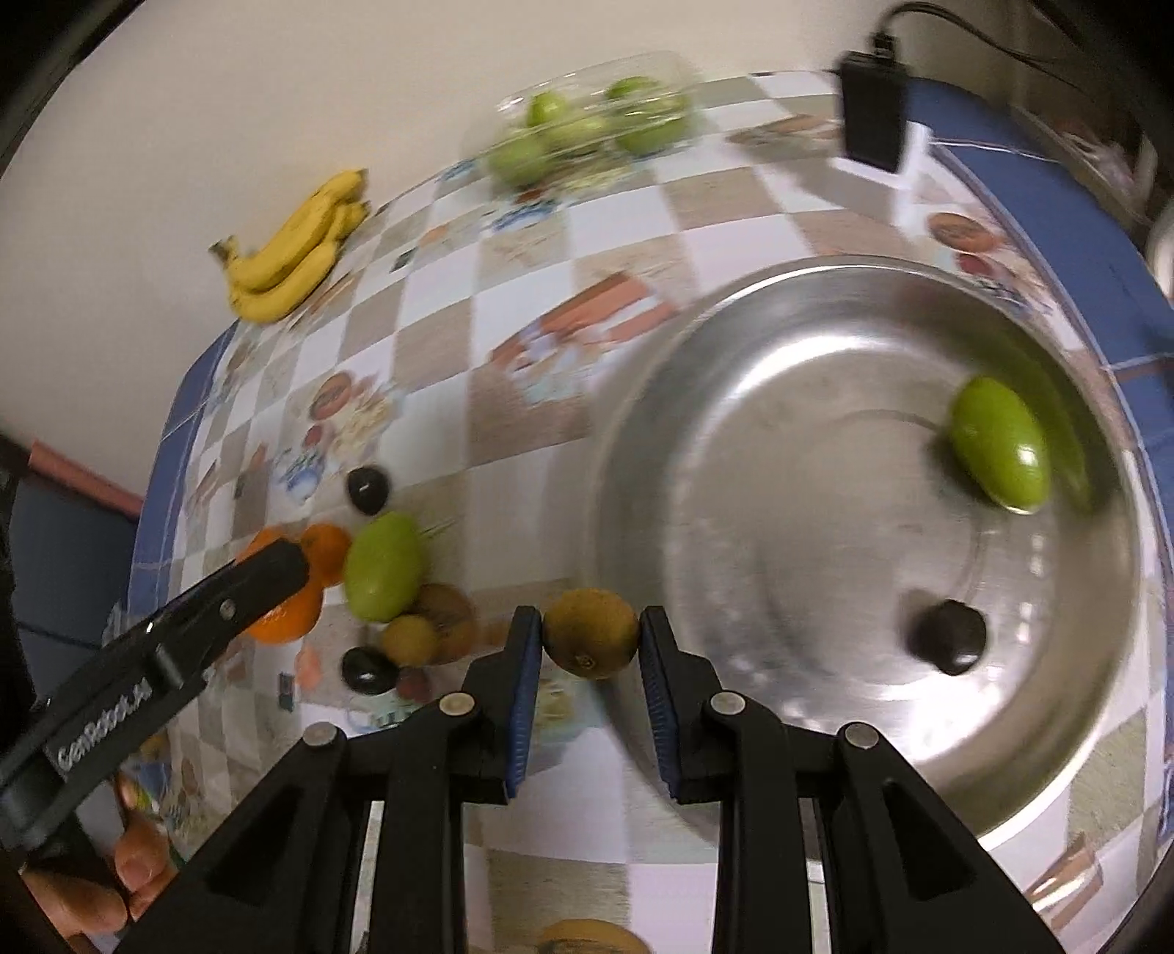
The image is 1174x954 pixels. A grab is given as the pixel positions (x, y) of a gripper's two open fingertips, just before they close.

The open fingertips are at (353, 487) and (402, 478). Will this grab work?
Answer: Yes

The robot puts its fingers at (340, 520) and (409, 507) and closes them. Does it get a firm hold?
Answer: No

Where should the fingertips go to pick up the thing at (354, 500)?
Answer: [[359, 533], [392, 454]]

